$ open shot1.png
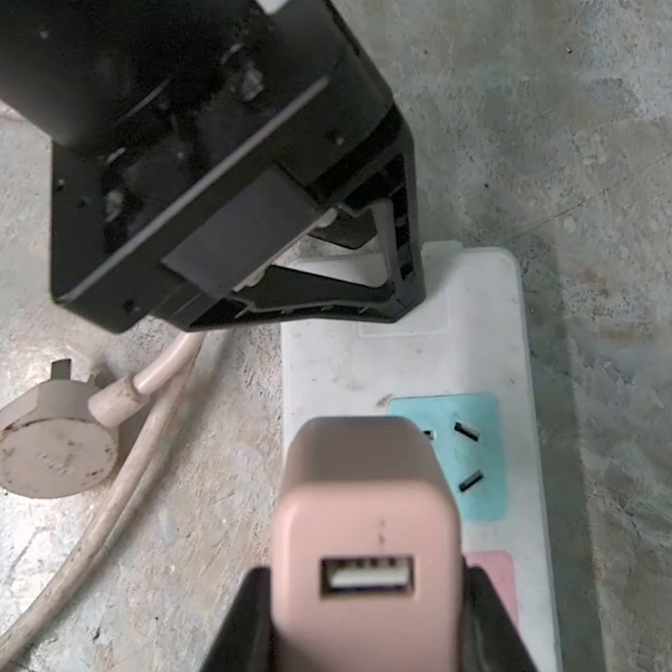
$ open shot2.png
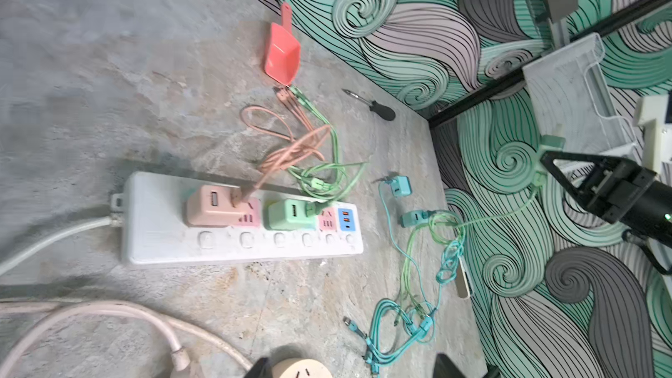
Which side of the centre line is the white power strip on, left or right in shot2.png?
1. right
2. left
2
